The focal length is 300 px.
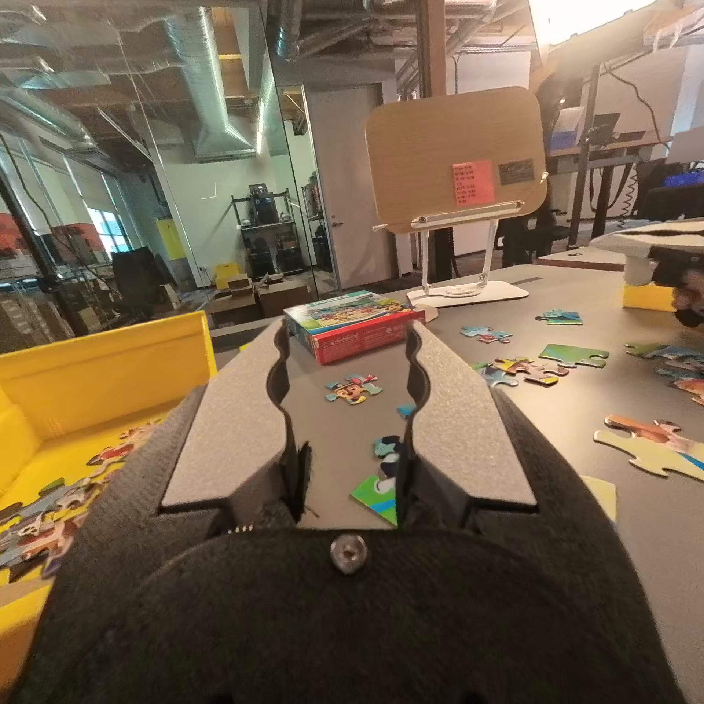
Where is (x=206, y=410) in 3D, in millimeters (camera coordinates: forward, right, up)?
(83, -41, -16)

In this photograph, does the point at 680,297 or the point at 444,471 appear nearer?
the point at 444,471

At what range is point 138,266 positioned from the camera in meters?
3.19

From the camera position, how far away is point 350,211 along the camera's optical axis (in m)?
4.07

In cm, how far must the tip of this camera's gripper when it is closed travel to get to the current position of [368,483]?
12.9

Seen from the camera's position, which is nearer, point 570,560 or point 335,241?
point 570,560

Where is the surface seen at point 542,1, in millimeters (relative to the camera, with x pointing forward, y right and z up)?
(674, 435, 799)

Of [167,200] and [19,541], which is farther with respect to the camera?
[167,200]

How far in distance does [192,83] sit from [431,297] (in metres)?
4.85

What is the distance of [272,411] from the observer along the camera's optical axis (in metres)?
0.08

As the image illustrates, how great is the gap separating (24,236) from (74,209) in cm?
571.8

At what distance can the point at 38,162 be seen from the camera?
14.132ft

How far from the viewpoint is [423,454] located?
0.235ft

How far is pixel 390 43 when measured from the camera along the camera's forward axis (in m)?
3.41

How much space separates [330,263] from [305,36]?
258.4cm

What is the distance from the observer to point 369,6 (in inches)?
98.37

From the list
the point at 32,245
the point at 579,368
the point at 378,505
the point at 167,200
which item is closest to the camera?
the point at 378,505

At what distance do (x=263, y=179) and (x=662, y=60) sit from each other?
5951 millimetres

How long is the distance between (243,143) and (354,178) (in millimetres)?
2078

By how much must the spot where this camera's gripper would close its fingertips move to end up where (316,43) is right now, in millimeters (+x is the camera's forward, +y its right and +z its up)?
(2738, -346, 3004)

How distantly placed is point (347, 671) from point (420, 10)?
12.425 feet

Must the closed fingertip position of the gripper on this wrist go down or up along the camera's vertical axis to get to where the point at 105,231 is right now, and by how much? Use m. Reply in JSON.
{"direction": "up", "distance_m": 1.962}

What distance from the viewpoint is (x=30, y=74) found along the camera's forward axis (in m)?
2.97

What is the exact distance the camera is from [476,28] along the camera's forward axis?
2.92 metres

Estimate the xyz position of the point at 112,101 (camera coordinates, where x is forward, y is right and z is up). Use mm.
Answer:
(3705, -3001, 3149)

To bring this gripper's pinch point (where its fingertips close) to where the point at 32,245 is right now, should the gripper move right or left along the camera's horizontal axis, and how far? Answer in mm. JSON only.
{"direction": "left", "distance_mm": 702}

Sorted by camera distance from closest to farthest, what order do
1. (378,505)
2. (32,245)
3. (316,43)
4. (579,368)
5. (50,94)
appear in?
(378,505) < (579,368) < (32,245) < (316,43) < (50,94)
